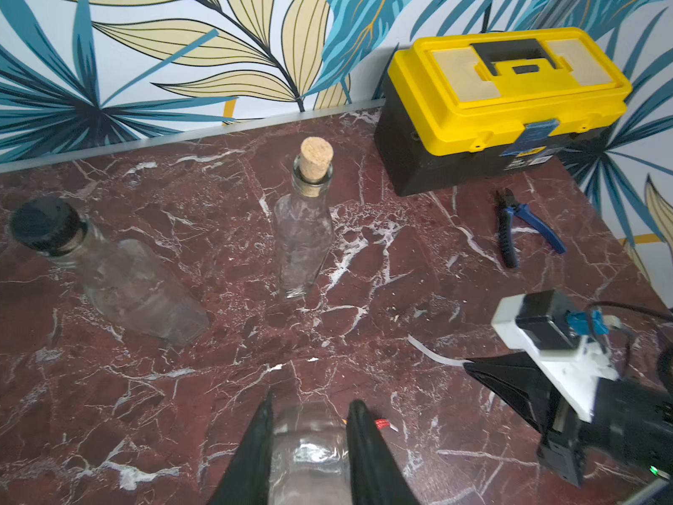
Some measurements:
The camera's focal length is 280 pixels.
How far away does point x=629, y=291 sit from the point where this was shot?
569 mm
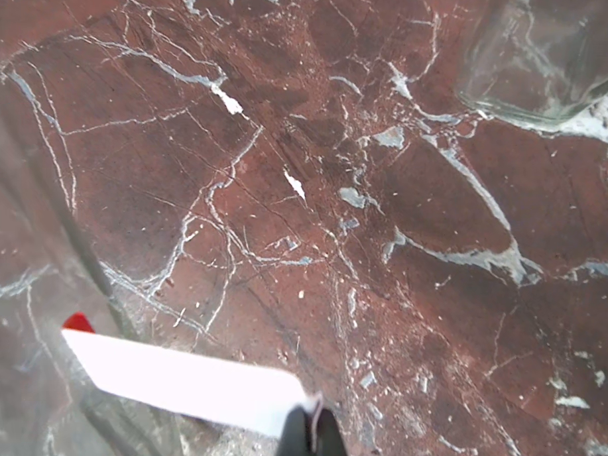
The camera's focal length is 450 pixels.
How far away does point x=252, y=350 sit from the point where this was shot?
211 mm
